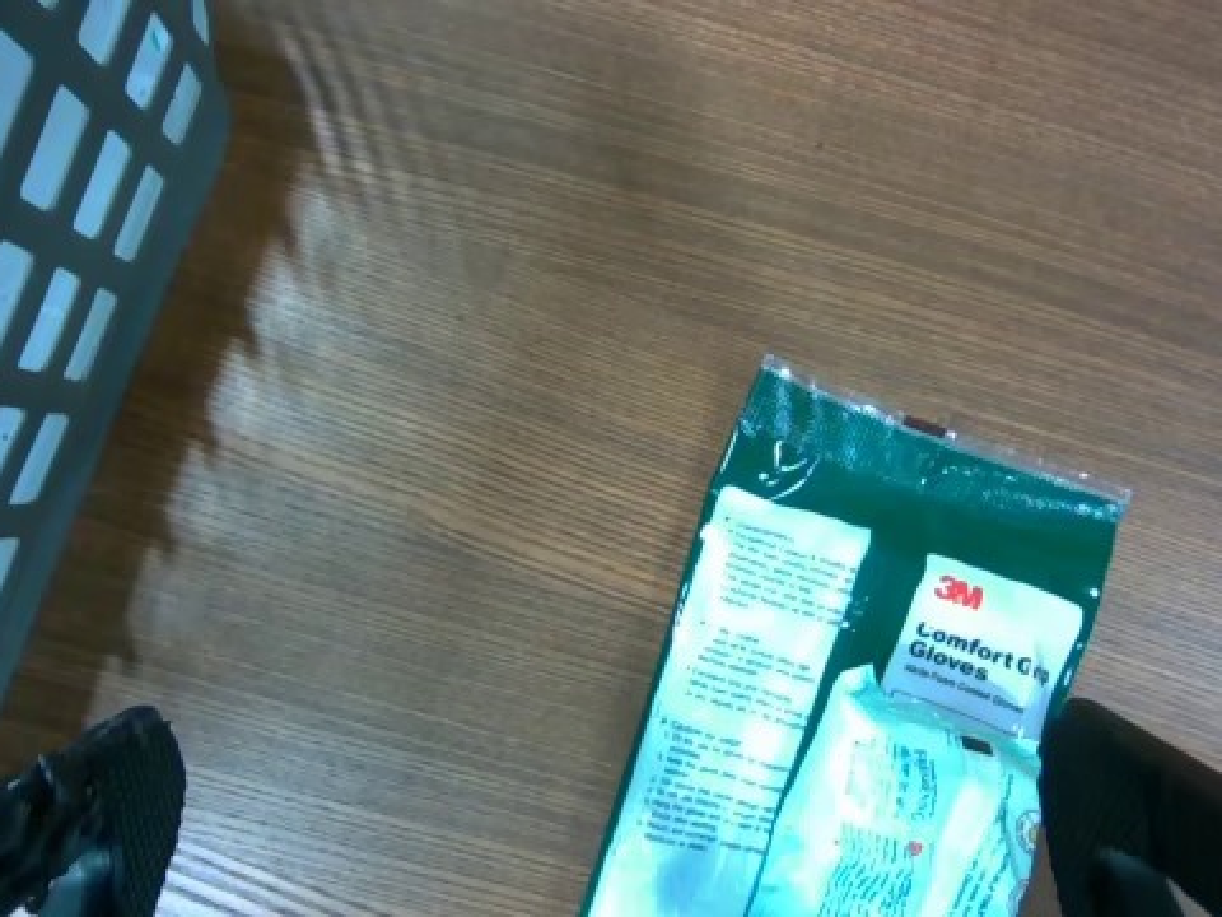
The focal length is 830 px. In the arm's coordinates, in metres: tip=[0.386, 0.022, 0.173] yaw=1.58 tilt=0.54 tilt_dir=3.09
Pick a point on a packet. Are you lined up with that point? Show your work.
Packet: at (892, 589)
Going straight down, the gripper lands at: (589, 606)
Offset right in the image ≈ 0.100 m
Offset up in the image ≈ 0.007 m
Image right, in the arm's axes = (cos(yaw), sin(yaw)) = (cos(1.58), sin(1.58)) = (-0.009, 1.000)
Image up, in the arm's axes = (-sin(yaw), cos(yaw)) = (-1.000, -0.009)
Move = offset right · image right + offset up · image up = 0.100 · (-0.009, 1.000) + 0.007 · (-1.000, -0.009) = (-0.008, 0.100) m
New position = tip + move = (0.386, 0.022) + (-0.008, 0.100) = (0.378, 0.122) m
Distance to move = √((-0.008)² + 0.100²) = 0.100 m
Lined up (within 0.02 m)? 0.100 ≥ 0.02, so no
